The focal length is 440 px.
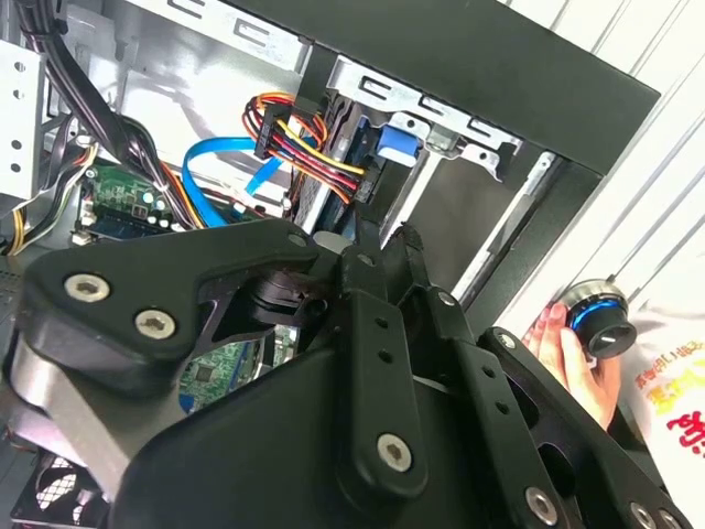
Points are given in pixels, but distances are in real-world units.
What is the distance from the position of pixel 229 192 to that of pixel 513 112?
191 mm

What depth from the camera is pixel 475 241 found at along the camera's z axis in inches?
9.61

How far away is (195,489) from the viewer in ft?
0.17

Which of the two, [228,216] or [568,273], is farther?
[568,273]

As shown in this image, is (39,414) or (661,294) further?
(661,294)

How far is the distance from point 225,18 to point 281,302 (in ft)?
0.33

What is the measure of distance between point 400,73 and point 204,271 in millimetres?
111

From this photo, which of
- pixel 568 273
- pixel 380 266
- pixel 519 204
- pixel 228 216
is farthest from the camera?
pixel 568 273

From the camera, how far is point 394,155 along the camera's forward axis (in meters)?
0.18

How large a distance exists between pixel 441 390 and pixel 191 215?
9.36 inches

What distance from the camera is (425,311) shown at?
0.12 metres

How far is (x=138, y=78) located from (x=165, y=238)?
276 mm

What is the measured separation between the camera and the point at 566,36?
31.6cm

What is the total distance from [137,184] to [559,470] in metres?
0.33

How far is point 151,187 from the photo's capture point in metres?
0.33

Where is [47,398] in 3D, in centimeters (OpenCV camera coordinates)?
(-4.8, 2.1, 6.8)

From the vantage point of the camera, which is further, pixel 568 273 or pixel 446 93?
pixel 568 273

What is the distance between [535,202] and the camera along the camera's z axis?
189mm

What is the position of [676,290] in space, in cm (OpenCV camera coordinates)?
(34.4, 2.9, 45.5)

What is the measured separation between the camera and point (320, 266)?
11.5 centimetres

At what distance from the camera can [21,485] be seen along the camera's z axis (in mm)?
335

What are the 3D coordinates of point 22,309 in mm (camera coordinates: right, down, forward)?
(-49, 7, 64)

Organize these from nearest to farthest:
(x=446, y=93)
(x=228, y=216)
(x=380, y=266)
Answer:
(x=380, y=266) → (x=446, y=93) → (x=228, y=216)
